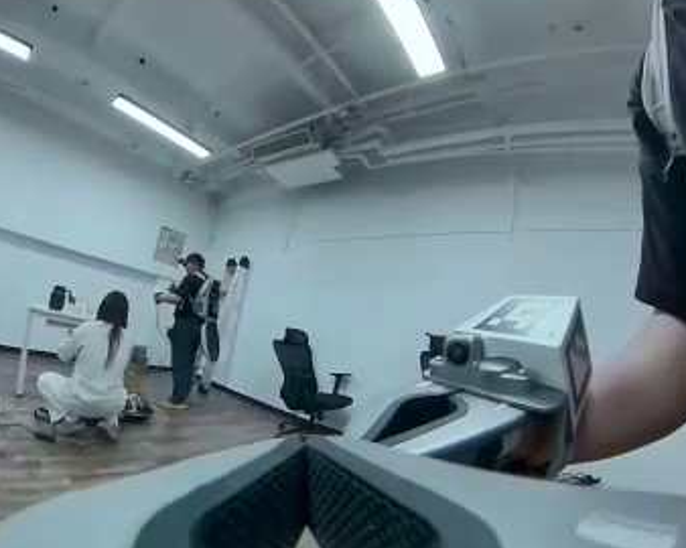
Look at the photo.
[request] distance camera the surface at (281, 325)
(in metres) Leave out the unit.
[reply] 3.65
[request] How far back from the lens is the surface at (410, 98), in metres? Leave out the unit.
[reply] 2.84
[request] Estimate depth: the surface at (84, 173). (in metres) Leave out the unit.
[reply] 3.09
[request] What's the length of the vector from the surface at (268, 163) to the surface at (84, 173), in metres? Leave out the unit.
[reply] 2.51
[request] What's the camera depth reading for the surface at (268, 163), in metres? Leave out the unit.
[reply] 3.44
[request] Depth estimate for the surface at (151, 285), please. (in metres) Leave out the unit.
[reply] 4.06
